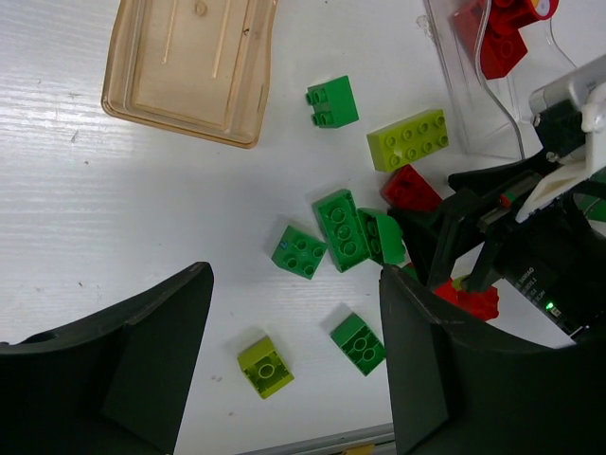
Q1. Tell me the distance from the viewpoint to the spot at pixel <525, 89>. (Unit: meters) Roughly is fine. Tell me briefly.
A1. 0.35 m from the camera.

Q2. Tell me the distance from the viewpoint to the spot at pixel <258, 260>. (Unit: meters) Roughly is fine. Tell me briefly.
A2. 0.30 m from the camera.

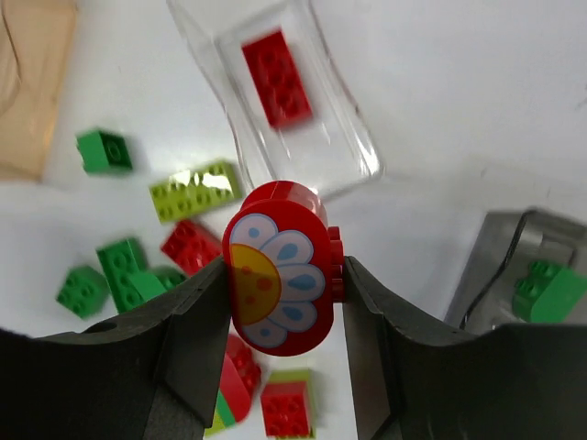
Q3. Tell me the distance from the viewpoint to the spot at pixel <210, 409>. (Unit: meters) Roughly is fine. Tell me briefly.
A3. 0.11 m from the camera.

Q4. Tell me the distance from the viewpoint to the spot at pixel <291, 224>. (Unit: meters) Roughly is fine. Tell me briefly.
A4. 0.12 m from the camera.

